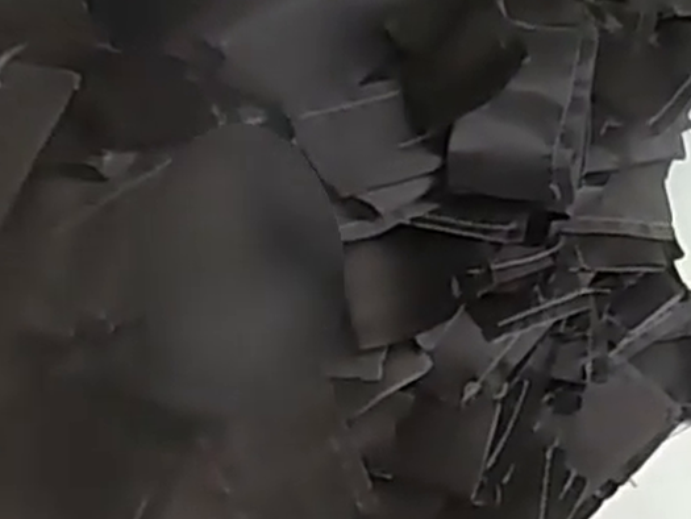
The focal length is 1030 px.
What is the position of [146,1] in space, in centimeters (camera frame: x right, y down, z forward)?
(-8.1, -11.0, 49.5)

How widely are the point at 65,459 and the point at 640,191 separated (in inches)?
11.03

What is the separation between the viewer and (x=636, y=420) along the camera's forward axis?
459mm

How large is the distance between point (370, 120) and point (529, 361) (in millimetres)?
124

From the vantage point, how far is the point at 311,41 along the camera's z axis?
478 mm

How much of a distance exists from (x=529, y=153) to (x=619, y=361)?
0.110m

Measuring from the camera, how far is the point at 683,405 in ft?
1.521

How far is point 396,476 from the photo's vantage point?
41.8 cm

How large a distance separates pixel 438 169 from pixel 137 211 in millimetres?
117

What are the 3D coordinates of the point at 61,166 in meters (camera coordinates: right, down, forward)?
(-0.102, -0.033, 0.432)

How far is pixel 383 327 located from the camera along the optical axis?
0.426 m

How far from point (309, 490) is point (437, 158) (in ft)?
0.478

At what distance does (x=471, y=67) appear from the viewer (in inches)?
17.60

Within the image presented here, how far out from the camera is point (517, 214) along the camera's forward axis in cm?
43.7

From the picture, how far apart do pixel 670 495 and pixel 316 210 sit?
198 millimetres

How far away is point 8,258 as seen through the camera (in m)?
0.426

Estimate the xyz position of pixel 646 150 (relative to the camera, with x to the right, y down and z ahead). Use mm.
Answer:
(146, -54, 493)

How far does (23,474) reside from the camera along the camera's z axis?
0.426 m
